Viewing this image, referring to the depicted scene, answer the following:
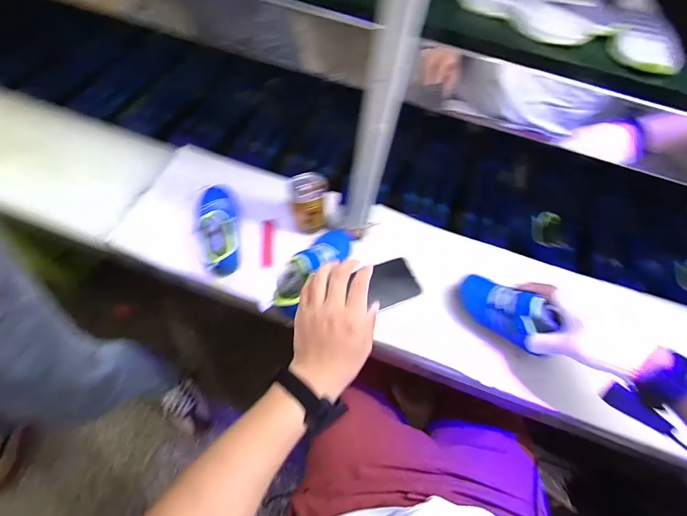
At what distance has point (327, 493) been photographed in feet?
1.71

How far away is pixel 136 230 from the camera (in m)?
0.59

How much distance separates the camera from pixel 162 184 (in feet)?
2.11

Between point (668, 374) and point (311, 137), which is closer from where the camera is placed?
point (668, 374)

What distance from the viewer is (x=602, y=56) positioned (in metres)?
0.48

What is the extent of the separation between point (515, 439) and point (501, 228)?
15.78 inches

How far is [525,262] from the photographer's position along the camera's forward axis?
0.65 metres

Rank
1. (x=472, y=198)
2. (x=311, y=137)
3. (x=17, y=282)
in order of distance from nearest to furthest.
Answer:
(x=17, y=282) < (x=472, y=198) < (x=311, y=137)

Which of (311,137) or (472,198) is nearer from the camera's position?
(472,198)

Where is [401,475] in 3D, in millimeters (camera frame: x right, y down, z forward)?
(88, 329, 534)

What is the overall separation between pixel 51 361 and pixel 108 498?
2.406ft

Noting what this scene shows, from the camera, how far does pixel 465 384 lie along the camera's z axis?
1.758 feet

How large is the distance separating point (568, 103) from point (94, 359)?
105.7 cm

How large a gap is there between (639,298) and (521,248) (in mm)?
208

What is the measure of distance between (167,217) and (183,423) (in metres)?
0.74

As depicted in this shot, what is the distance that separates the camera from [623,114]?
66.5 centimetres

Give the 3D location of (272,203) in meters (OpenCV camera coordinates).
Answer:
(-0.137, -0.104, 0.677)

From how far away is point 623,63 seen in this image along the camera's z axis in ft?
1.55

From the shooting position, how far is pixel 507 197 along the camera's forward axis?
0.76 meters

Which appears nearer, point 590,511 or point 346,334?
point 346,334

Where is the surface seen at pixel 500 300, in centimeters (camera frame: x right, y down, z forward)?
(23.0, 6.2, 51.6)

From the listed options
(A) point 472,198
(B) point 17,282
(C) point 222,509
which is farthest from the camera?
(A) point 472,198

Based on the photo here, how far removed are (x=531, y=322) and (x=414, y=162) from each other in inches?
22.82
